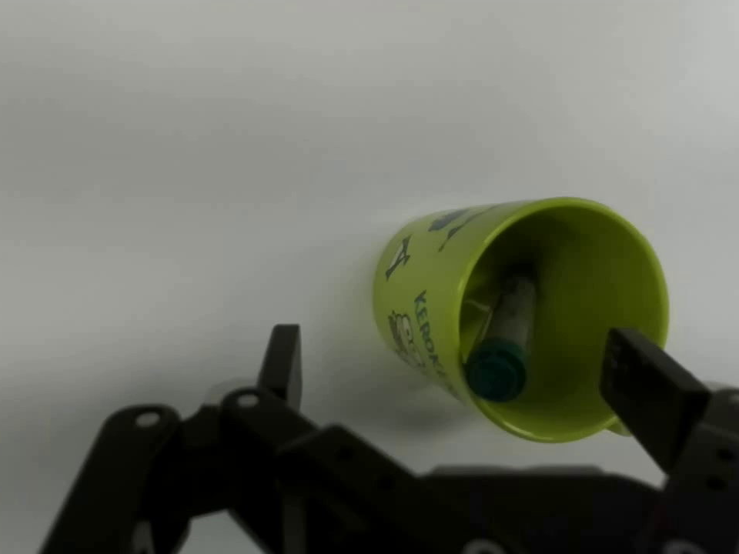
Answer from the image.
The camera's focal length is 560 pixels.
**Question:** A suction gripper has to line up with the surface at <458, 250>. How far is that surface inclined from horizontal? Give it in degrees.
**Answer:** Approx. 90 deg.

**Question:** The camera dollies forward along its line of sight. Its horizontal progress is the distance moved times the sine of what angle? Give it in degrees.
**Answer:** Approx. 17 deg.

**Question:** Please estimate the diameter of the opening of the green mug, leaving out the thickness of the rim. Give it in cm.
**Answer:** Approx. 7.3 cm.

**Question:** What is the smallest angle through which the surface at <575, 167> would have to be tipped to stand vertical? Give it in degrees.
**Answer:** Approx. 90 deg.

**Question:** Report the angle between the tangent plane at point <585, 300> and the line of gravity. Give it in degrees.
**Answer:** Approx. 12 deg.

